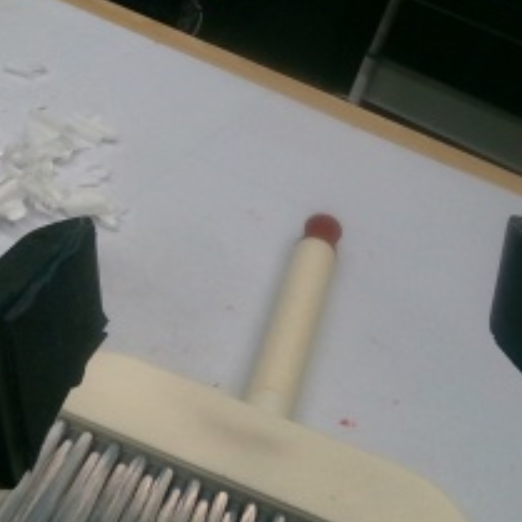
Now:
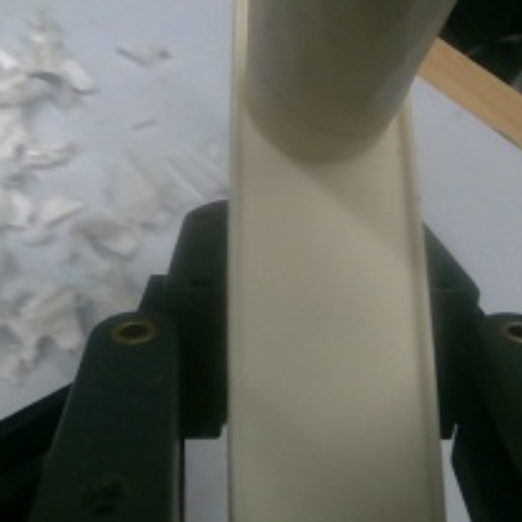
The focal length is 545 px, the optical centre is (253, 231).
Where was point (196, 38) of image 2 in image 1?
[64, 60]
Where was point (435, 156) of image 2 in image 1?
[257, 114]
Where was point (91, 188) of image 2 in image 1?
[8, 143]
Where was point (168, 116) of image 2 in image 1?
[56, 102]
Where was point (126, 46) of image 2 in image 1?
[11, 66]
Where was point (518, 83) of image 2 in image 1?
hidden
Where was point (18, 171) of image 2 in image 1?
out of view
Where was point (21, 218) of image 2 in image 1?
out of view
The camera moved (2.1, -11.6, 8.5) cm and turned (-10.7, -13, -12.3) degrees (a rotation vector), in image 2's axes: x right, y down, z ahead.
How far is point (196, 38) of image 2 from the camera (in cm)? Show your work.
In image 1: (64, 60)
Lens distortion: small
Corrected for the turn = (64, 60) rotated by (10.7, 13, 12.3) degrees = (237, -75)
Parallax in y = -75 - 38 = -113 px
Pixels from centre = -75 - 231 = -306 px
Depth = (focal length * move down - pixels from centre * move ahead) / parallax = (545 * (-11.6) - (-306) * 8.5) / (-113) = (-6322 - (-2601)) / (-113) = -3721 / (-113) = 32.9 cm
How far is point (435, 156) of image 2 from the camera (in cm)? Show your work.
In image 1: (257, 114)
Lens distortion: small
Corrected for the turn = (257, 114) rotated by (10.7, 13, 12.3) degrees = (426, 14)
Parallax in y = 14 - 156 = -142 px
Pixels from centre = 14 - 231 = -217 px
Depth = (focal length * move down - pixels from centre * move ahead) / parallax = (545 * (-11.6) - (-217) * 8.5) / (-142) = (-6322 - (-1844.5)) / (-142) = -4477.5 / (-142) = 31.5 cm
